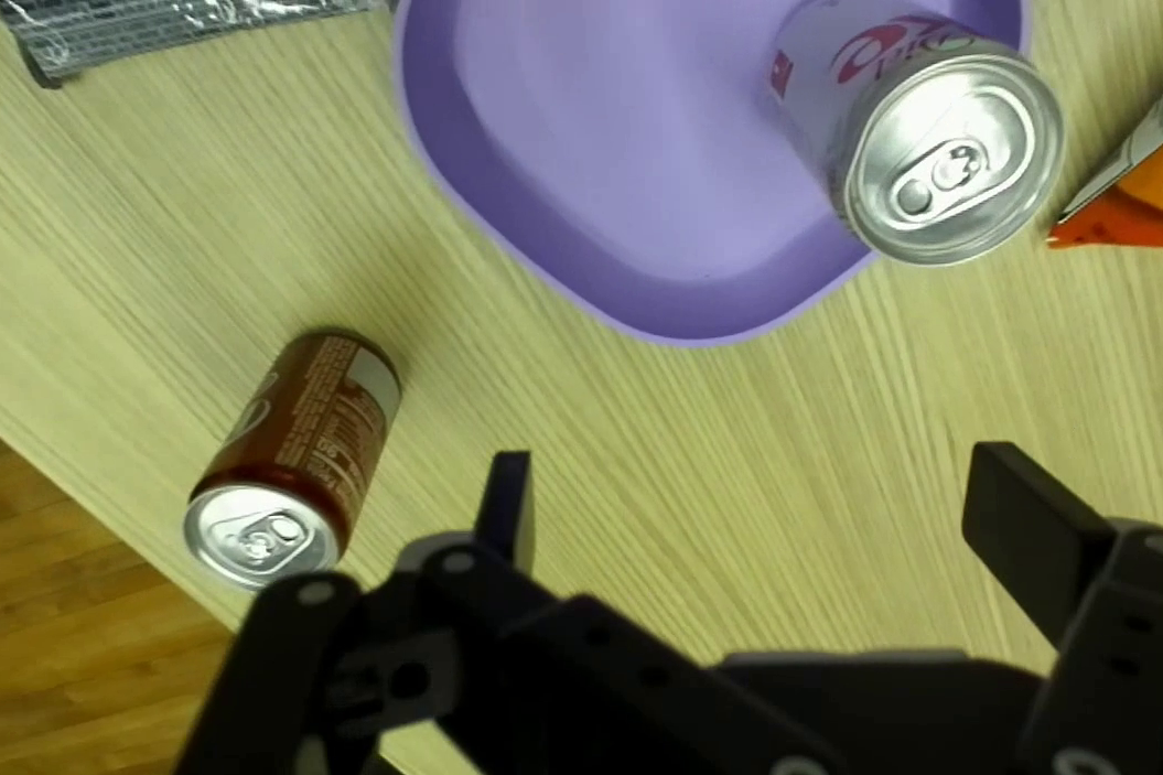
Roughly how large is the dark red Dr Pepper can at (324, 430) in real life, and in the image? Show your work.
Actual size ≈ 11.2 cm
Endpoints: (231, 581), (377, 346)
Size in pixels = √((377 − 231)² + (581 − 346)²) = 277 px
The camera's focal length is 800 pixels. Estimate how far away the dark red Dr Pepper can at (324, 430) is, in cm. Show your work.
Distance from the camera = focal length × actual size ÷ size in pixels = 800 × 11.2 ÷ 277 = 32.3 cm
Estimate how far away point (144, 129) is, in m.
0.31
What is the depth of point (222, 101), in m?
0.30
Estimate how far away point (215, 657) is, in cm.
163.6
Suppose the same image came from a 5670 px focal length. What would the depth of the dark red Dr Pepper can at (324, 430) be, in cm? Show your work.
Distance from the camera = focal length × actual size ÷ size in pixels = 5670 × 11.2 ÷ 277 = 229.3 cm
